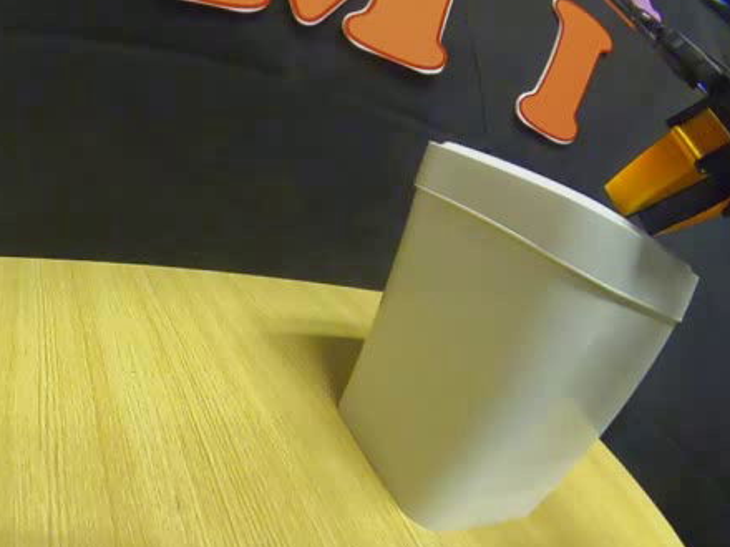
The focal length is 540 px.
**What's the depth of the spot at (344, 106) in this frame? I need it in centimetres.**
About 60.1 cm.

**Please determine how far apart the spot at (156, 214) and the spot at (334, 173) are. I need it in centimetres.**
Straight line: 21.5 cm.

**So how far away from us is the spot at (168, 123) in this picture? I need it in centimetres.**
Roughly 50.8 cm from the viewpoint.

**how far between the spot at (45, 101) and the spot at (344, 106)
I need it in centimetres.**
I'd say 32.2 cm.

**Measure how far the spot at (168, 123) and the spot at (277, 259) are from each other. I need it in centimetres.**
Approximately 23.1 cm.

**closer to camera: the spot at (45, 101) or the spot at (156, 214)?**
the spot at (45, 101)

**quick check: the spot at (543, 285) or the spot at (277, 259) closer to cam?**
Going with the spot at (543, 285).

